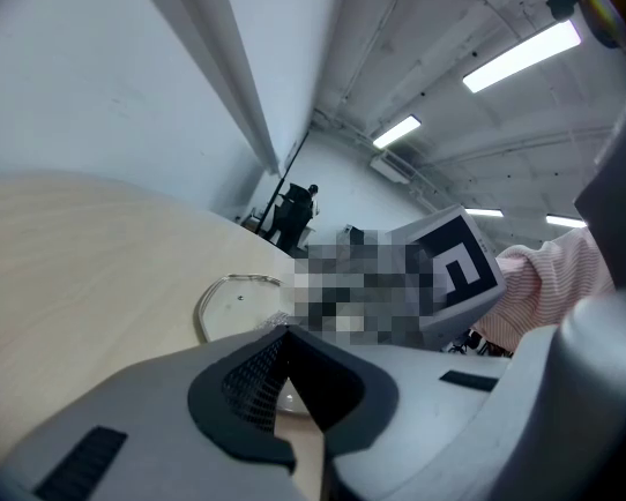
The camera's distance to the surface at <372, 191> comes out to 14.3 feet.
The distance from the camera to the surface at <377, 210> exceeds that to the surface at <211, 143> by 11.7 feet.
Of the two, the surface at <432, 184> and the surface at <277, 149>, the farther is the surface at <432, 184>.
The segment joining the surface at <372, 191> and the surface at <211, 143> has a length of 13.7 feet.
